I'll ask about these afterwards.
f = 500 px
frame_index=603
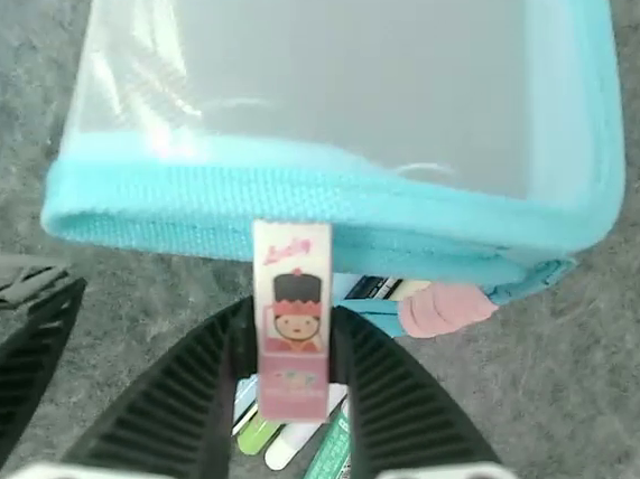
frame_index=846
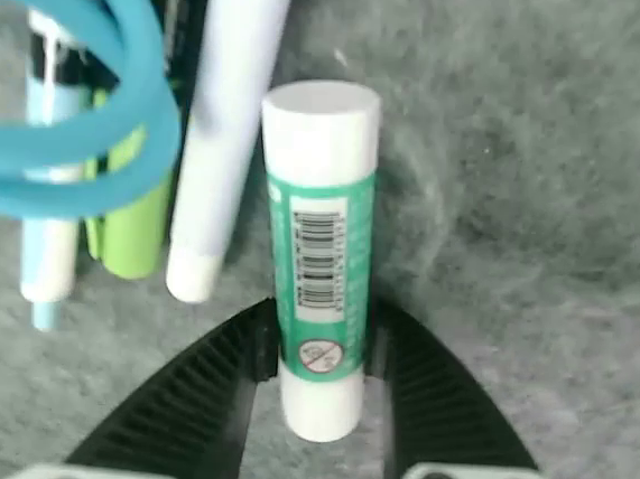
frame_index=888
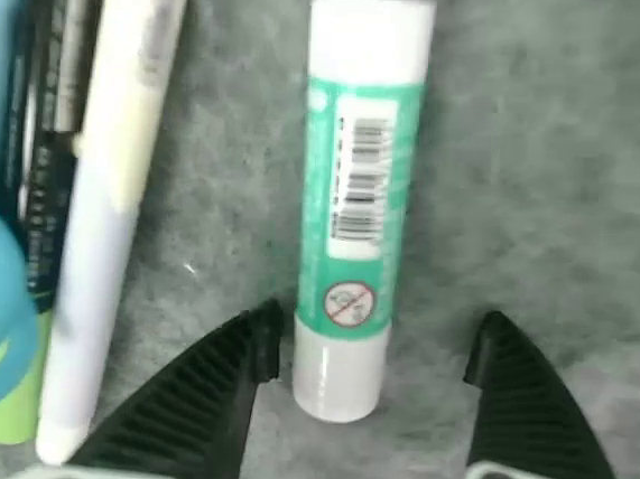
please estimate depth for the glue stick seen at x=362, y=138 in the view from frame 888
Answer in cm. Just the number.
8.7
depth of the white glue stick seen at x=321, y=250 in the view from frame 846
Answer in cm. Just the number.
9.4
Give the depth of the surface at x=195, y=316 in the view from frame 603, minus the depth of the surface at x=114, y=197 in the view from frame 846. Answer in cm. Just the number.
14.3
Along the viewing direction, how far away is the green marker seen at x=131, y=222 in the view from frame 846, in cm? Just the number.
10.1
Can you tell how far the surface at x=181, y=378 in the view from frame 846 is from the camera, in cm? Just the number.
9.7
